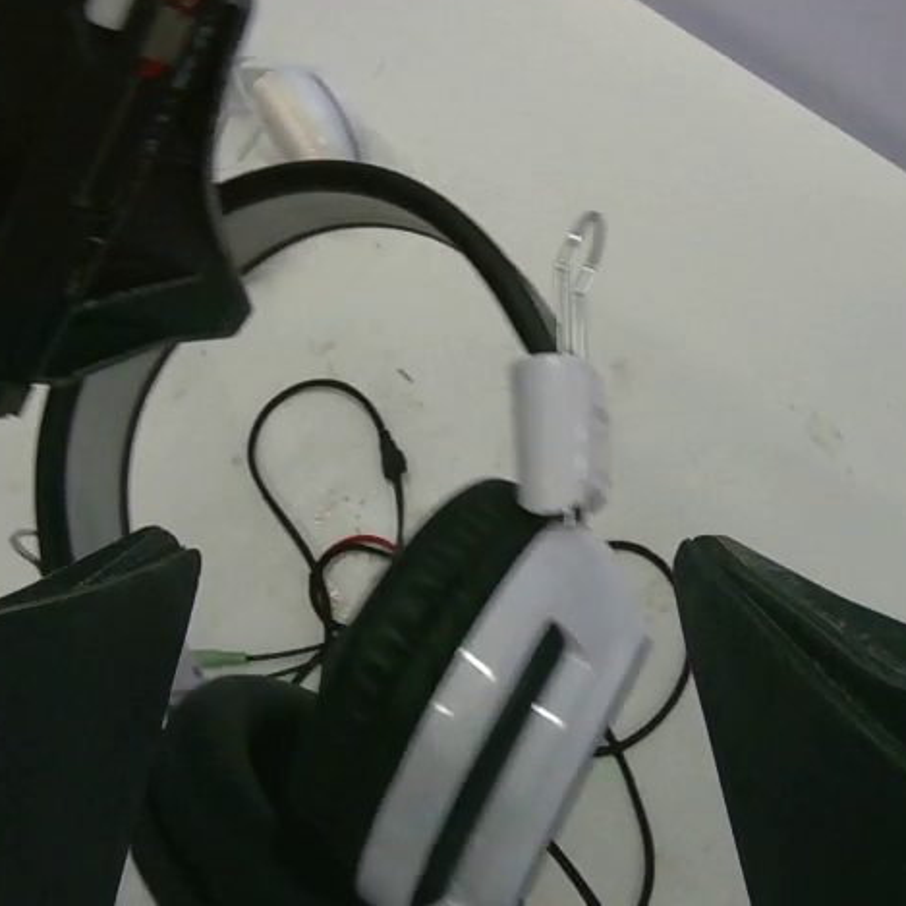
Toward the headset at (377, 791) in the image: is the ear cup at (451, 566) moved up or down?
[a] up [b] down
[b] down
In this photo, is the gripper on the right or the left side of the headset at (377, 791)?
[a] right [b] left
[a] right
